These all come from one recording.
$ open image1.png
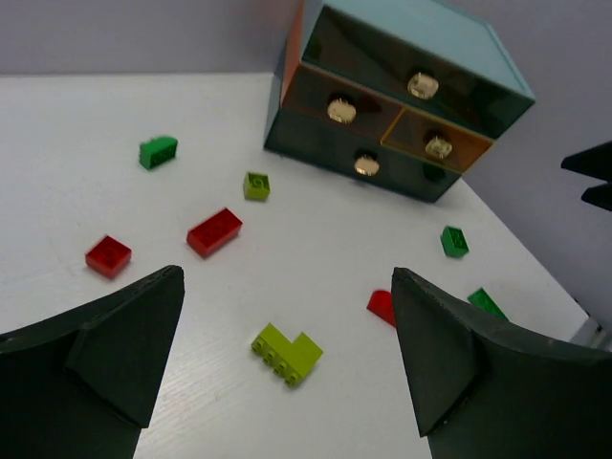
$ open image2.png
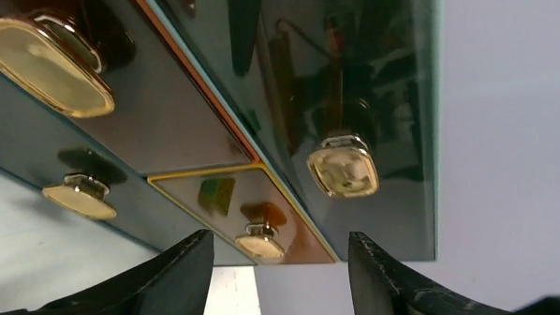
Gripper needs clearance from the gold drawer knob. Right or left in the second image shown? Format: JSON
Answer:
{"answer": "right"}
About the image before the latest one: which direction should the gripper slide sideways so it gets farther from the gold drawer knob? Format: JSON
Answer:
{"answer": "left"}
